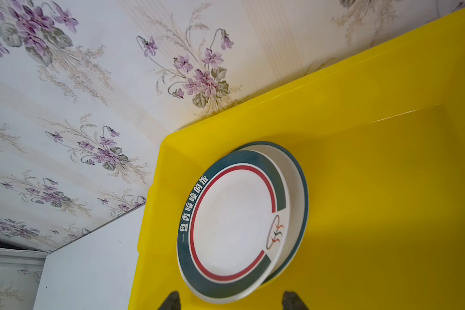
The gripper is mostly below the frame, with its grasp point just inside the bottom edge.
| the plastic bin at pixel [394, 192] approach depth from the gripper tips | 13.2 cm. |
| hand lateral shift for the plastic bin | Right: 17.9 cm. |
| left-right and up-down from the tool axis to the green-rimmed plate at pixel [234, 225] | Right: 0.9 cm, down: 7.1 cm. |
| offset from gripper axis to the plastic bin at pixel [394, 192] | Right: 17.9 cm, down: 2.1 cm. |
